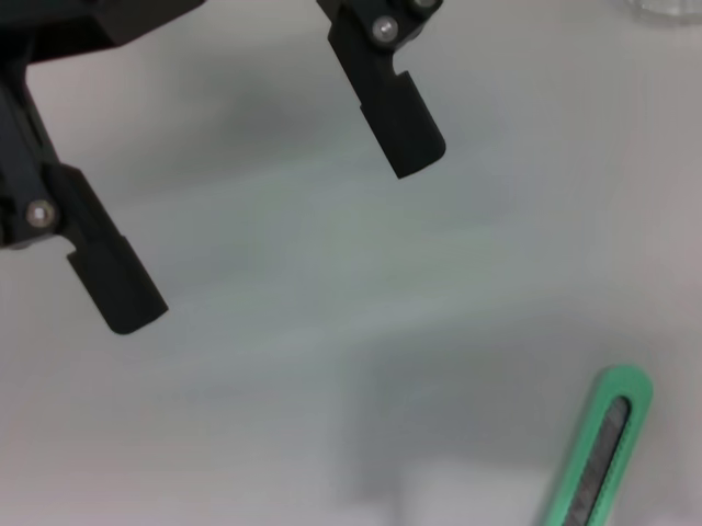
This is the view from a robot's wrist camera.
Operator: Need depth of the spot at pixel column 255, row 350 from the camera. Tell me briefly.
Robot: Looks like 8 inches.
Operator: Guess how far the spot at pixel column 49, row 279 is from the lens. Tell me briefly.
Robot: Maybe 9 inches.
Operator: Let me know the depth of the spot at pixel column 166, row 42. Tell me briefly.
Robot: It's 9 inches away.
Operator: Checking: how far is the spot at pixel column 49, row 279 from the spot at pixel column 314, row 439? Tell me briefly.
Robot: They're about 4 inches apart.
